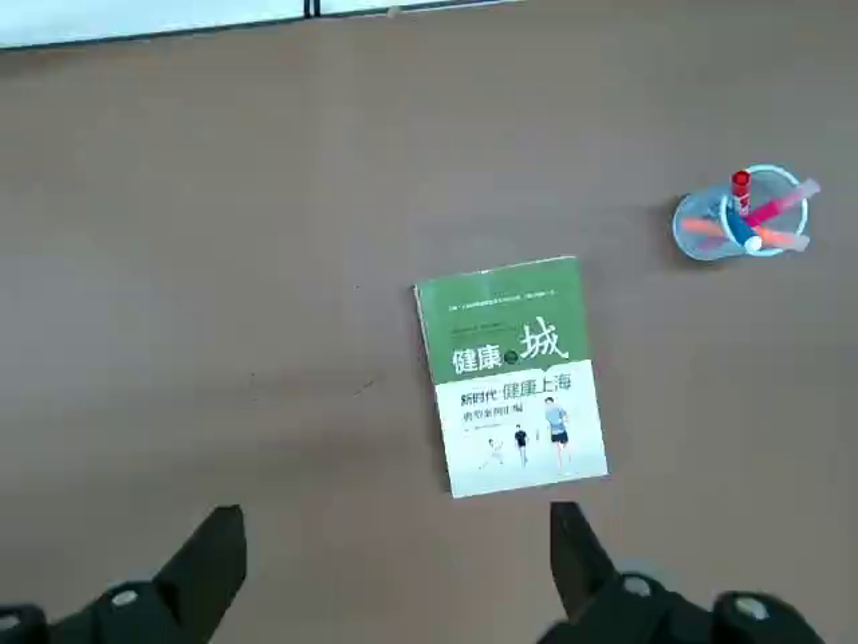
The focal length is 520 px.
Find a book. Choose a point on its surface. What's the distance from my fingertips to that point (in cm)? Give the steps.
Where the fingertips would meet: pixel (402, 506), depth ≈ 15.6 cm
Book: pixel (504, 329), depth ≈ 55.8 cm
Forward = object depth - fingertip depth = 55.8 - 15.6 = 40.2 cm
Right of the fingertips ≈ 8.8 cm
Down from the fingertips ≈ -4.9 cm
Total distance = sqrt(forward^2 + right^2 + down^2) = sqrt(40.2^2 + 8.8^2 + (-4.9)^2) = 41.4 cm
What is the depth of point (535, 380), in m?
0.56
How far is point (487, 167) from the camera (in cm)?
59.7
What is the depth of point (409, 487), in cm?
60.1
